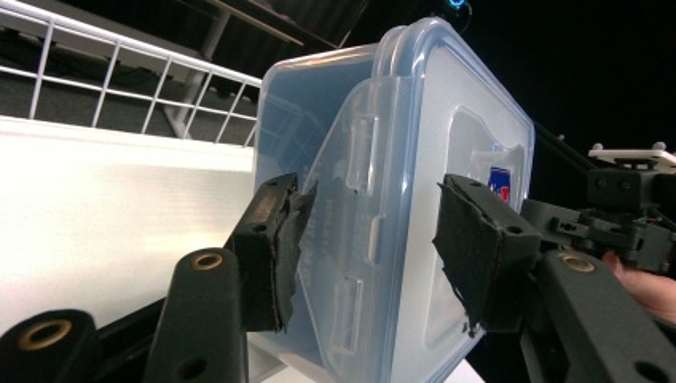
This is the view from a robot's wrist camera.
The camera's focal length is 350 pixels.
**Question:** Is the container seen at (399, 120) at less than 21 cm from the camera? (yes/no)
**Answer:** Yes

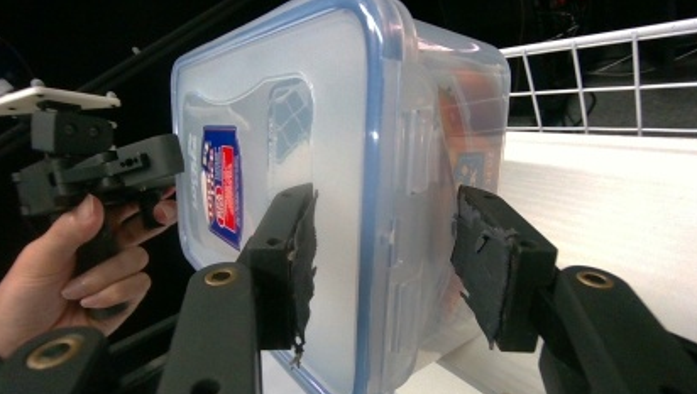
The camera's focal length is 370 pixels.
**Question:** Is the container seen at (278, 105) at less than 40 cm from the camera? (yes/no)
**Answer:** Yes

